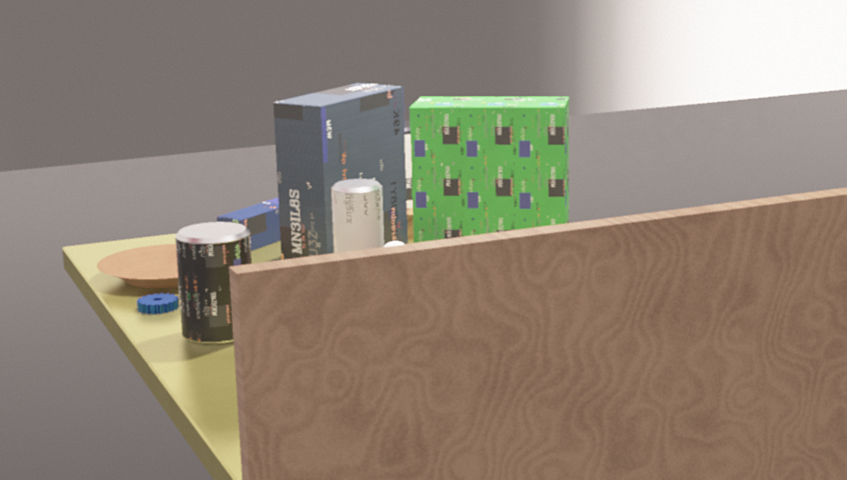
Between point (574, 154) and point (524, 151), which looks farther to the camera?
point (574, 154)

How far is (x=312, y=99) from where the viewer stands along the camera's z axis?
168.4cm

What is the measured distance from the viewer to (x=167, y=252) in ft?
5.86

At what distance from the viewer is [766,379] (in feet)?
4.03

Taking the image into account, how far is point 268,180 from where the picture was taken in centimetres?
576.8

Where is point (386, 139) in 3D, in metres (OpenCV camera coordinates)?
(-0.044, -0.118, 1.747)

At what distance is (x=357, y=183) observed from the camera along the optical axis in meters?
1.56

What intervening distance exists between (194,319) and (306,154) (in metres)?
0.28

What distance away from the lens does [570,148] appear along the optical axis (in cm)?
623.9

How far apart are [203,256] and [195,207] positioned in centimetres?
394.1

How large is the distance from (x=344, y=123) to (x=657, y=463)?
0.63 m

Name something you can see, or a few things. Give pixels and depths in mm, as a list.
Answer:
- can (209, 279): 1455 mm

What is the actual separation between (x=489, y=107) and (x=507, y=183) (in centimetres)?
8.1

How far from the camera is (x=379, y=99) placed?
1.73 metres

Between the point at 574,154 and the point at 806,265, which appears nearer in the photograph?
the point at 806,265

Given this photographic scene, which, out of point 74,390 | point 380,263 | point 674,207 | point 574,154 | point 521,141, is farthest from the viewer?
point 574,154

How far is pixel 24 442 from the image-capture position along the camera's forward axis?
318.1 cm

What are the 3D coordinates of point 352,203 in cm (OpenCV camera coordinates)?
(-7.4, -3.8, 154.2)
